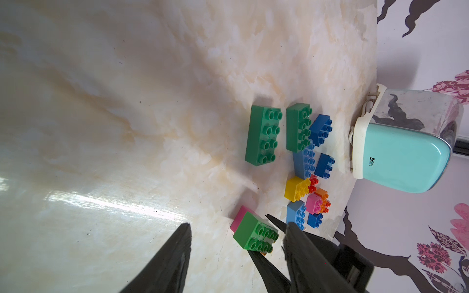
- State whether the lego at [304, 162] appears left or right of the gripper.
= right
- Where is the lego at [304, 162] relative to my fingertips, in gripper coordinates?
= 11.3 cm to the right, 6.4 cm down, 16.4 cm forward
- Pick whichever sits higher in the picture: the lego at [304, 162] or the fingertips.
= The lego at [304, 162]
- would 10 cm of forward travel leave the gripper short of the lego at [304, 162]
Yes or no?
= Yes
